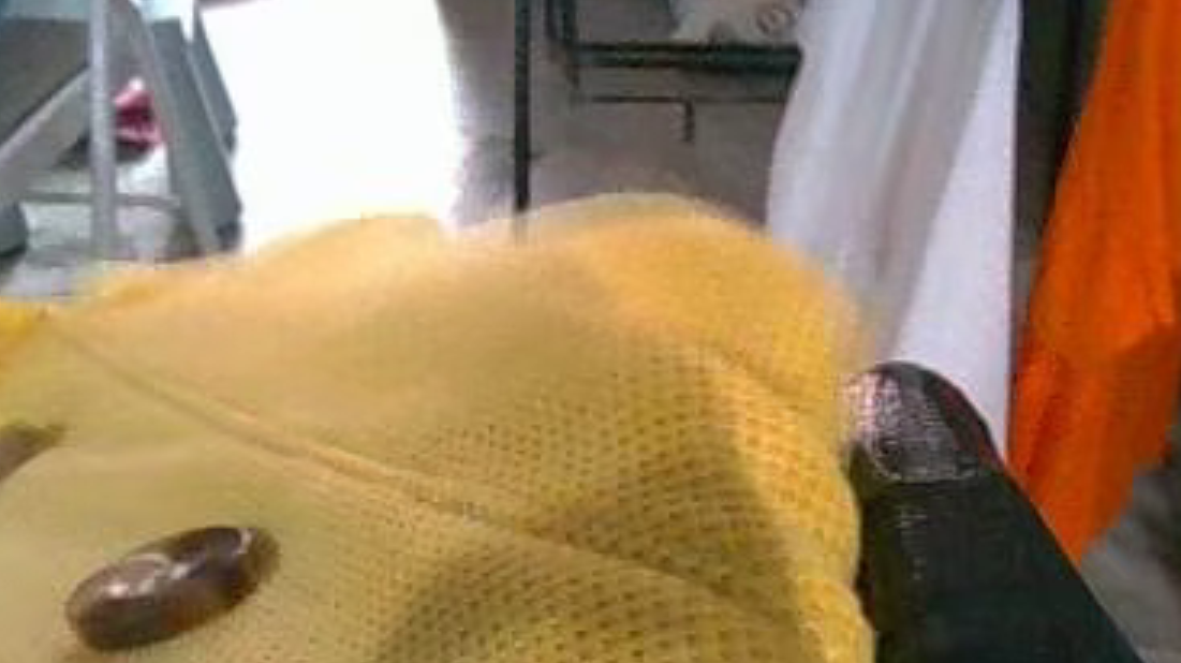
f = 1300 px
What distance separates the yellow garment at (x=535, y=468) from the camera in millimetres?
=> Maybe 74 mm.
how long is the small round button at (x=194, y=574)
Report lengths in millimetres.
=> Probably 13 mm.
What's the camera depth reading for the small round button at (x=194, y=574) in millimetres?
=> The small round button at (x=194, y=574) sits about 79 mm away.
